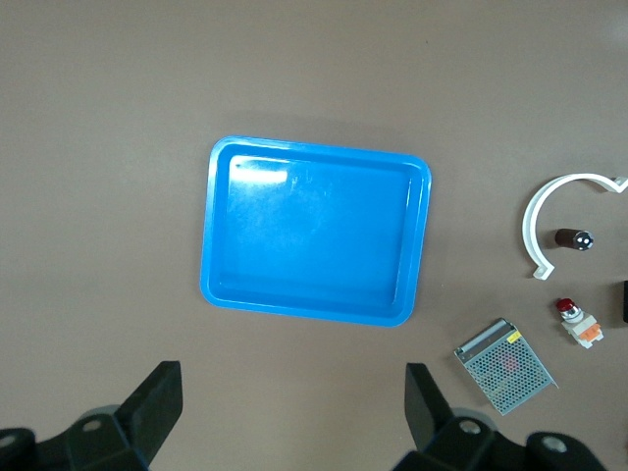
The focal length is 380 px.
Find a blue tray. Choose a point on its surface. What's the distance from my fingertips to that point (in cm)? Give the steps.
Where the fingertips would meet: at (293, 383), depth ≈ 16.4 cm
Blue tray: at (315, 228), depth ≈ 60.6 cm
Forward = object depth - fingertip depth = 60.6 - 16.4 = 44.2 cm
Right of the fingertips ≈ 0.8 cm
Down from the fingertips ≈ -8.1 cm
Straight-line distance = √(forward² + right² + down²) = √(44.2² + 0.8² + (-8.1)²) = 44.9 cm
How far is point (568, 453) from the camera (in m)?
0.091
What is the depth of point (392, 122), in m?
0.587
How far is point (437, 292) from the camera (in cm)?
61.6
